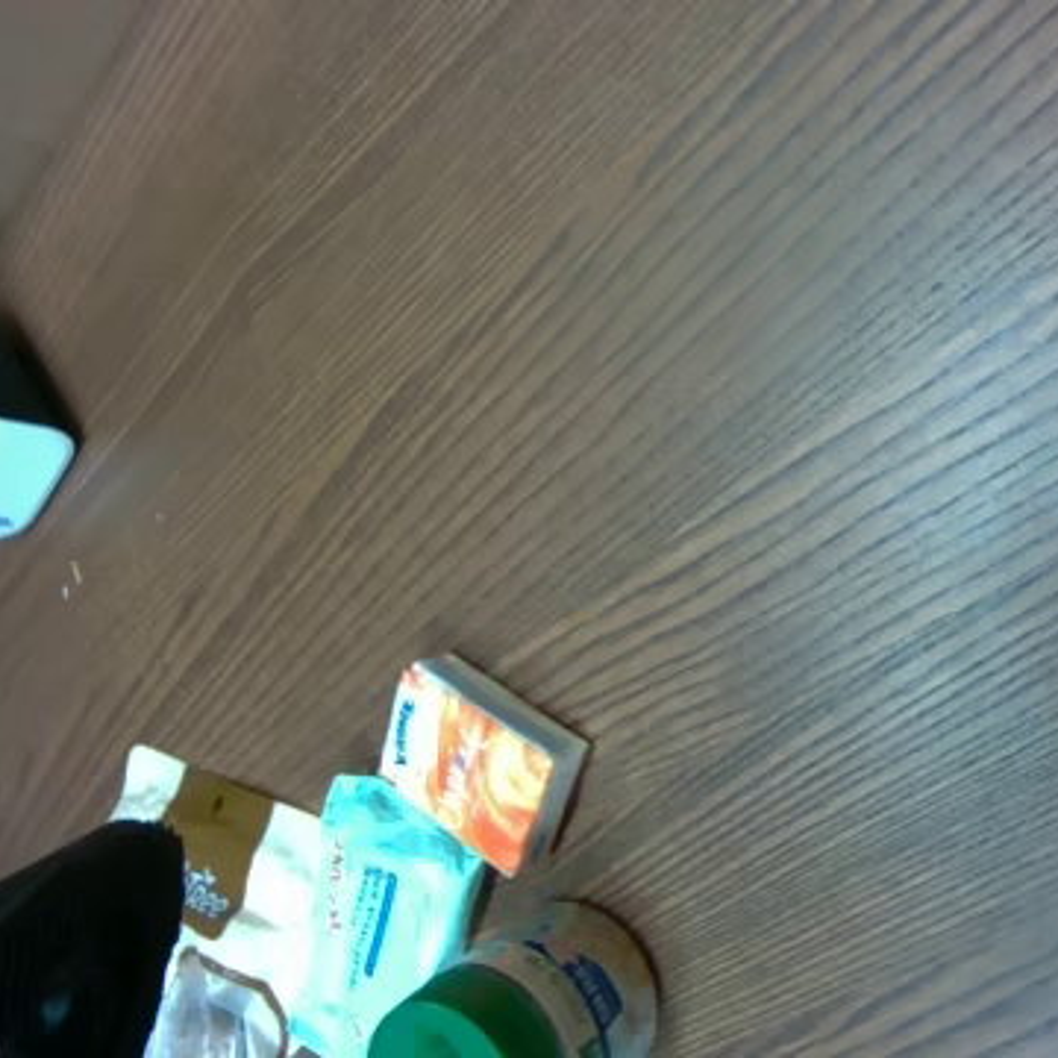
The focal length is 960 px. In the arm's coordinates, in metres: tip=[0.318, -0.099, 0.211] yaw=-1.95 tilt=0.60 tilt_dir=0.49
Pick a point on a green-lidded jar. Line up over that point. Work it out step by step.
Green-lidded jar: at (548, 994)
Spot straight below the gripper: (981, 606)
Offset right in the picture ≈ -0.123 m
Offset up in the picture ≈ -0.129 m
Picture right, in the arm's axes = (cos(yaw), sin(yaw)) = (cos(-1.95), sin(-1.95)) = (-0.370, -0.929)
Picture up, in the arm's axes = (-sin(yaw), cos(yaw)) = (0.929, -0.370)
Move = offset right * picture right + offset up * picture up = -0.123 * (-0.370, -0.929) + (-0.129) * (0.929, -0.370) = (-0.074, 0.162) m
Target = tip + move = (0.318, -0.099) + (-0.074, 0.162) = (0.244, 0.063) m
Length of the move = sqrt((-0.074)^2 + 0.162^2) = 0.178 m
Lined up before moving (within 0.02 m)? 0.178 >= 0.02, so no
